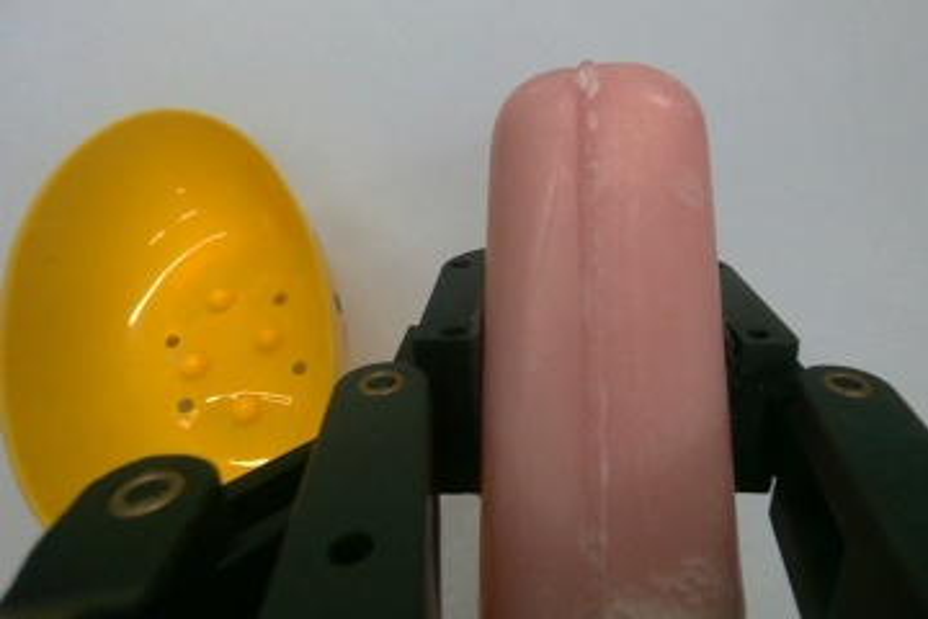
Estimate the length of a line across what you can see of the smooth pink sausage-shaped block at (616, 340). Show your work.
Real span ≈ 3.3 cm
Edges: (485, 340), (720, 340)
Apparent span = 720 - 485 = 235 px
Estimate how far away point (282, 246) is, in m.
0.170
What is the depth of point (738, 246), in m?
0.215
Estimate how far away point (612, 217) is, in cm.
7.7
